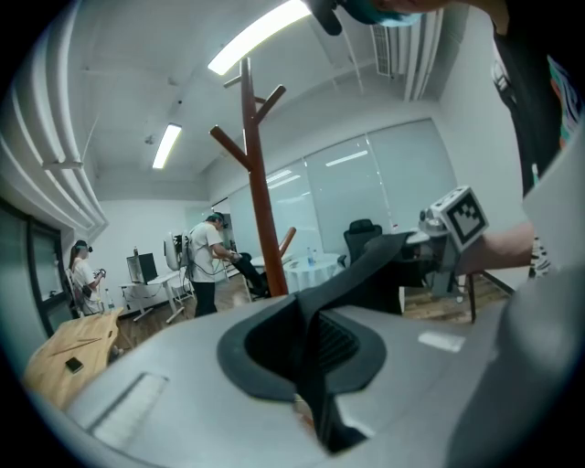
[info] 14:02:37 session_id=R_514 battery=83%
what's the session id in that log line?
R_514
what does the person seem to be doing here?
they seem to be handling a black strap-like item near a brown wooden stand.
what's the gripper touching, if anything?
looks like a long black strap or fabric item
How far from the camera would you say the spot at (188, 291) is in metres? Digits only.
2.91
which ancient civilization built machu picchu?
the inca
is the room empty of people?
no, there are people in it
